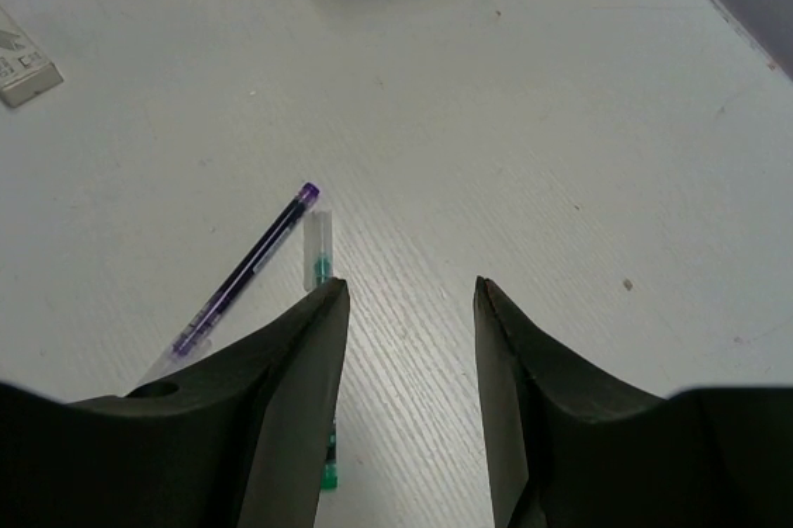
<question>Operator question: is the eraser at (x=18, y=72) to the gripper's left in this view?</question>
<answer>Yes</answer>
<question>Estimate the camera's range to the eraser at (x=18, y=72). Reply in plain English.</question>
<answer>About 29.3 centimetres from the camera.</answer>
